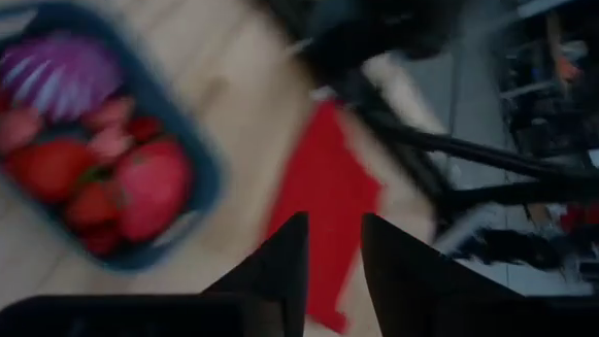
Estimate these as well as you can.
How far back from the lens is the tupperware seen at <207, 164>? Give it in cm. 23.1 cm
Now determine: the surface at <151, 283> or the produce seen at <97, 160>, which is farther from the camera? The surface at <151, 283>
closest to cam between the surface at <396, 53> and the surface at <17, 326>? The surface at <17, 326>
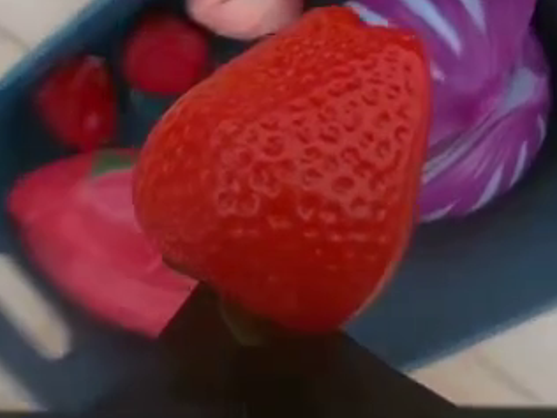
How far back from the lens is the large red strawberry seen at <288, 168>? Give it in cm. 7.7 cm
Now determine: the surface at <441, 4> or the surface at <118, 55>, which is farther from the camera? The surface at <118, 55>
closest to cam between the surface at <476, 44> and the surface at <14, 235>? The surface at <476, 44>
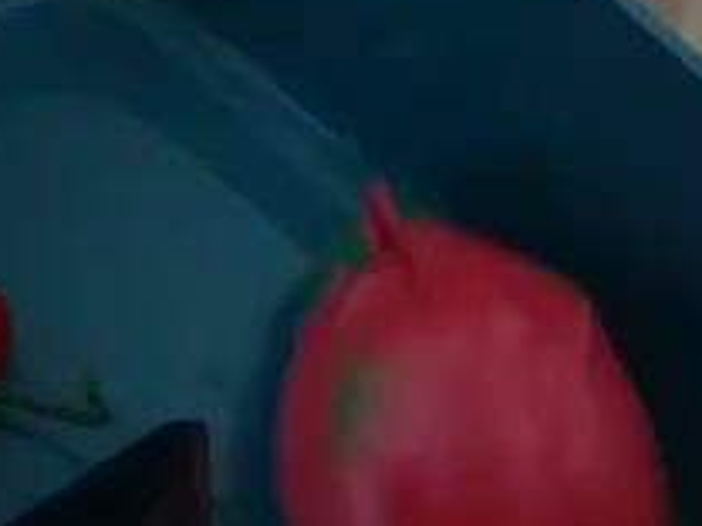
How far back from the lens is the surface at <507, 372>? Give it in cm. 13.1 cm
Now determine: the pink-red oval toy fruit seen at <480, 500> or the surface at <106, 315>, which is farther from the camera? The surface at <106, 315>
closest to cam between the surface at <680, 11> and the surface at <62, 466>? The surface at <62, 466>
